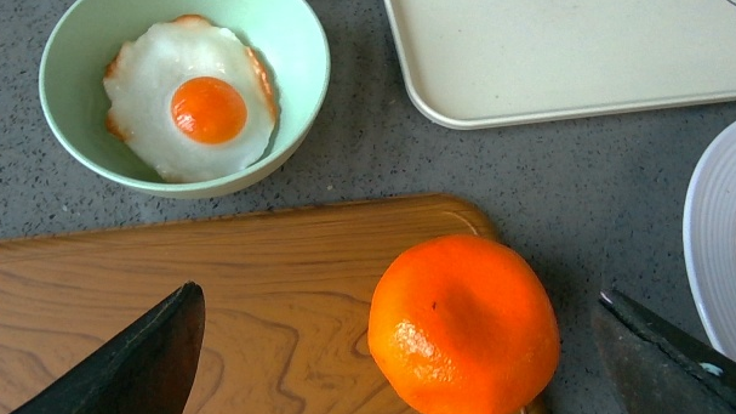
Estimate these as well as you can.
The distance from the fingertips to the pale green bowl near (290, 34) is 7.6 inches.
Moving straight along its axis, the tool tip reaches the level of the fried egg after 6.2 inches.
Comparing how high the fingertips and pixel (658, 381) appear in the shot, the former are higher.
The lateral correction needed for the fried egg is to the left.
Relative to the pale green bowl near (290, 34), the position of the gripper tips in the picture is lower.
